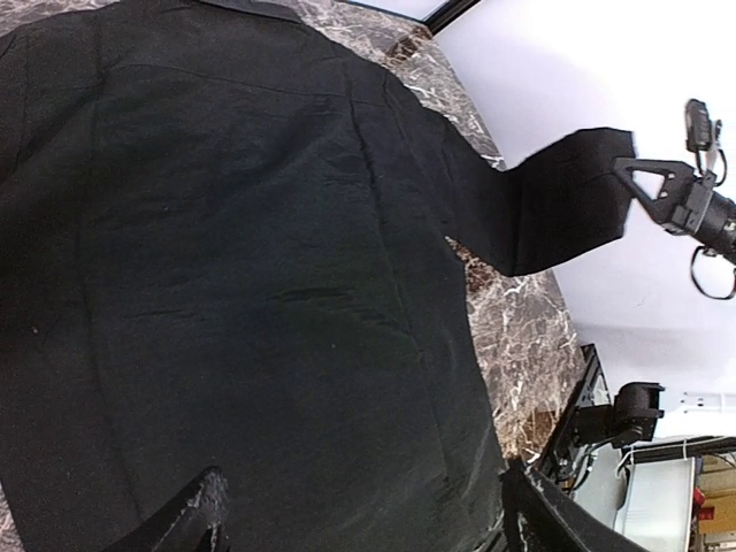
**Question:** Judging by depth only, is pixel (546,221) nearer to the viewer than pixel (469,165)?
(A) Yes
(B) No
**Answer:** (A)

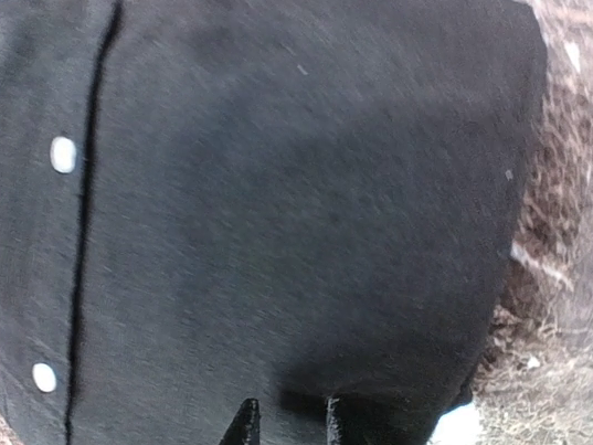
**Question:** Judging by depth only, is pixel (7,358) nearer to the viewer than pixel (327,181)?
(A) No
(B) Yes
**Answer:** (A)

